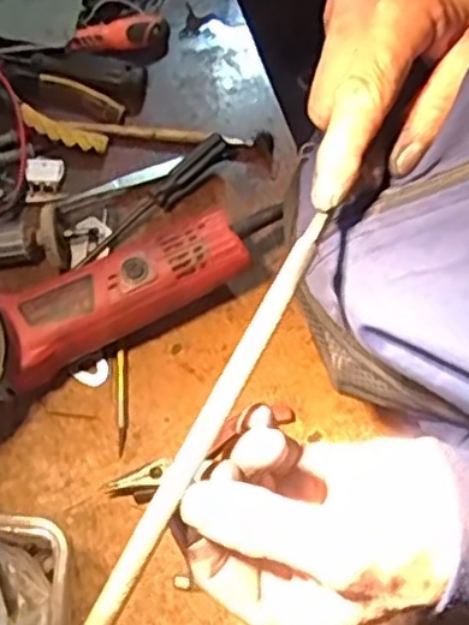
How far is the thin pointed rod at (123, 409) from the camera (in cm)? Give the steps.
Endpoints: (119, 349), (122, 456)
True size ≈ 8.2 cm
Apparent size = √((122 − 119)² + (456 − 349)²) = 107 px
Focal length ≈ 800 px
Depth = focal length × true size / apparent size = 800 × 8.2 / 107 = 61.3 cm
